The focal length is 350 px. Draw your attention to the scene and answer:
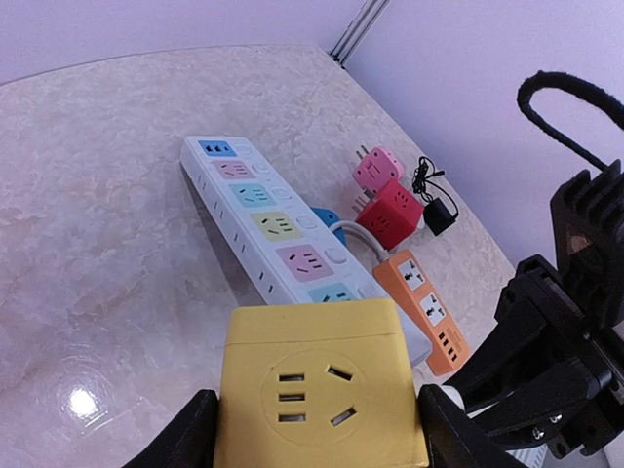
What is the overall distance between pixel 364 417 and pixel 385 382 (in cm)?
1.2

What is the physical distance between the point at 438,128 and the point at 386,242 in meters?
0.396

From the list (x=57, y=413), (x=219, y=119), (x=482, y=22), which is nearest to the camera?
(x=57, y=413)

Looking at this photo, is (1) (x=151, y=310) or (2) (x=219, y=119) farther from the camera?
(2) (x=219, y=119)

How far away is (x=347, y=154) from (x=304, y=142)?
75mm

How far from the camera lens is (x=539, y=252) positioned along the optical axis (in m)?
0.620

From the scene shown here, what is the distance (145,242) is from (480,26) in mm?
687

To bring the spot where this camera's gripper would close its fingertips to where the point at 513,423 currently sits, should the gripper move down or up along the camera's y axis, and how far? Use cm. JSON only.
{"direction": "down", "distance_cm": 2.3}

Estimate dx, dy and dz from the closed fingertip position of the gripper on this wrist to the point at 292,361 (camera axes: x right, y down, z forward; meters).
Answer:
(-0.007, -0.013, 0.003)

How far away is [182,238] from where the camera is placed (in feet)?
1.030

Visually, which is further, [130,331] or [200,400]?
[130,331]

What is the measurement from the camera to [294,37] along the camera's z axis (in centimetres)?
62.5

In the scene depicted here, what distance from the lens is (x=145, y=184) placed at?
32.1 centimetres

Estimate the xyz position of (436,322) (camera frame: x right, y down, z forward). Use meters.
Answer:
(0.145, 0.103, 0.379)

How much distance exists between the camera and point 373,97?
0.765 meters

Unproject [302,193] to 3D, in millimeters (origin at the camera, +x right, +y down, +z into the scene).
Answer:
(-13, -51, 426)

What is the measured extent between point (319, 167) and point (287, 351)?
1.276 ft

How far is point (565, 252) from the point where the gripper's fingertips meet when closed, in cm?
9.6

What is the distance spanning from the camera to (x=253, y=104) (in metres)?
0.469

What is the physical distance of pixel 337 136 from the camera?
0.532m

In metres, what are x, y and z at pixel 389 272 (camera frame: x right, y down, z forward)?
(0.089, 0.044, 0.393)

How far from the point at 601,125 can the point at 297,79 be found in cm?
57.1

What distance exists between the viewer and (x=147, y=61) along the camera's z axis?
41.4 centimetres

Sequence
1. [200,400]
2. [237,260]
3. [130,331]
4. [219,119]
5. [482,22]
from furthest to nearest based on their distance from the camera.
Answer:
[482,22] → [219,119] → [237,260] → [130,331] → [200,400]

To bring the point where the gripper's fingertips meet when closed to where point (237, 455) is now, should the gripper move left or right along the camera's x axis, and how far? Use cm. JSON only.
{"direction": "left", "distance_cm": 2.1}

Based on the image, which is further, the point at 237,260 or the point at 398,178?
the point at 398,178

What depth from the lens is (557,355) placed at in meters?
0.120
